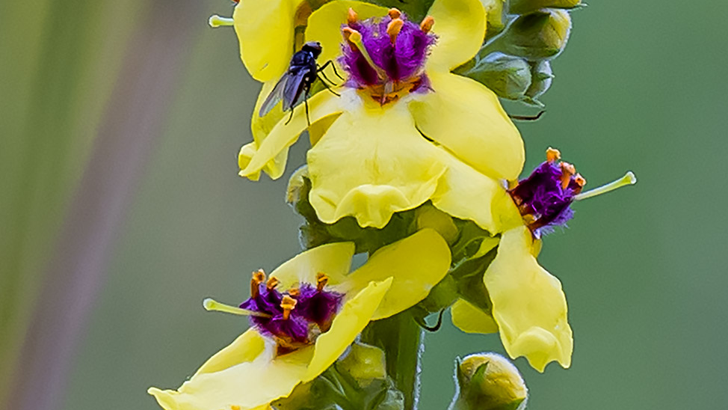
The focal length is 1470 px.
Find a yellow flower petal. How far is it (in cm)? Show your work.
Position in the image: (235, 380)
Endpoints: (163, 407), (312, 352)
Apparent size = sqrt((312 - 163)^2 + (407 - 352)^2) = 159 px
Physical size ≈ 1.0 cm
Distance from the camera = focal length * physical size / apparent size = 1470 * 1.0 / 159 = 9.2 cm
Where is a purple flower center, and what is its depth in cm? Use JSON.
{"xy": [291, 310], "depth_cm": 9.5}
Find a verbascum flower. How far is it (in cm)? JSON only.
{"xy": [306, 324], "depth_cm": 9.6}
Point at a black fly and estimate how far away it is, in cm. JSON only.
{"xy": [298, 81], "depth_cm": 9.6}
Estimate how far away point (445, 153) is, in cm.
9.2
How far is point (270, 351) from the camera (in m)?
0.097
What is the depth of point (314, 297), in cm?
9.6
